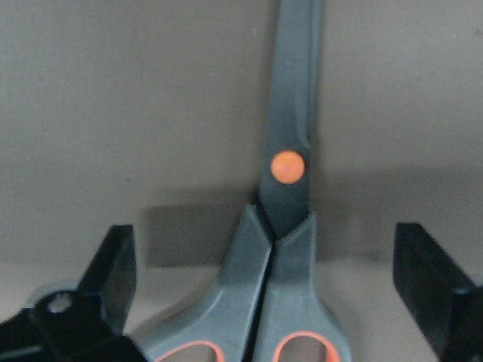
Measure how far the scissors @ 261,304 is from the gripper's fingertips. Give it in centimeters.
2.2 cm from the fingertips.
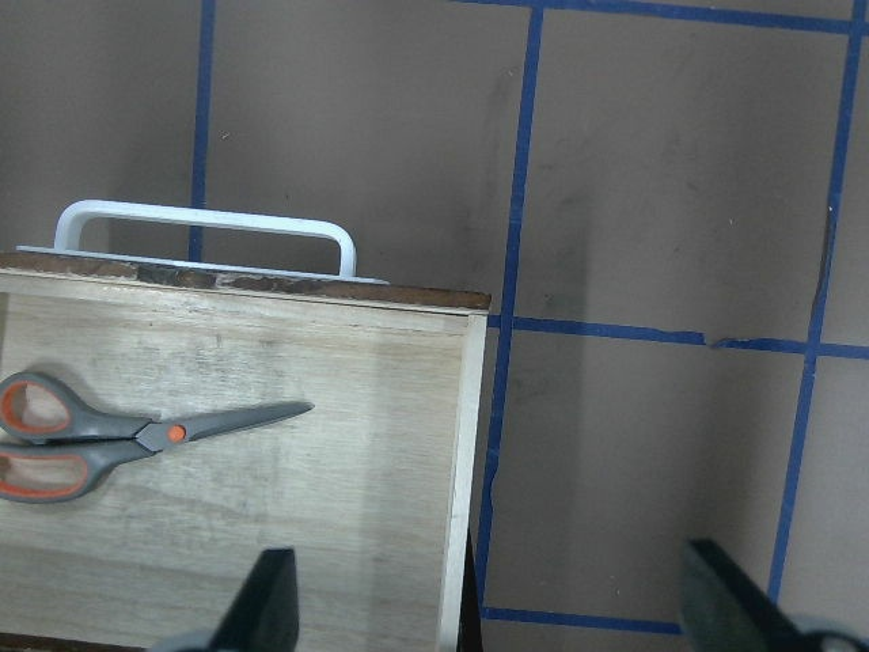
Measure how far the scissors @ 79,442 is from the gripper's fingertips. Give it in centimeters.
30.8 cm from the fingertips.
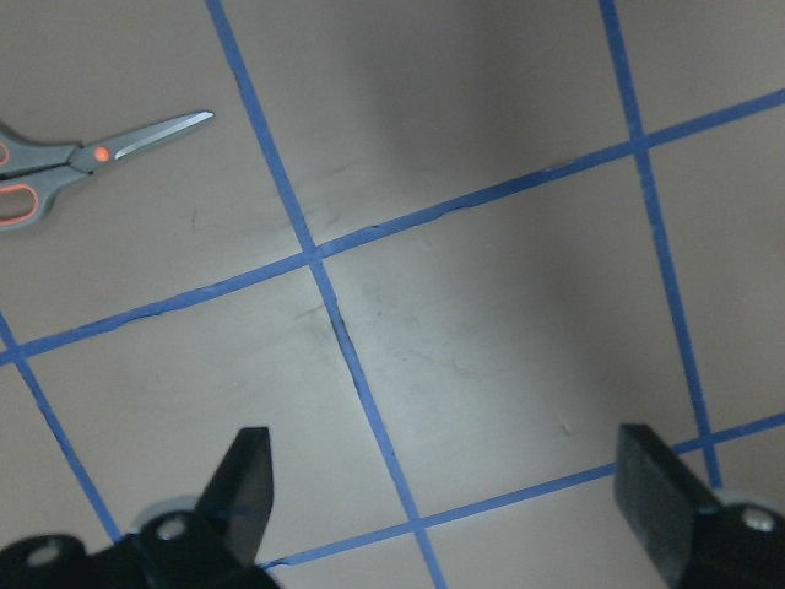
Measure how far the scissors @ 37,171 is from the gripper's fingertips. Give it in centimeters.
36.7 cm from the fingertips.
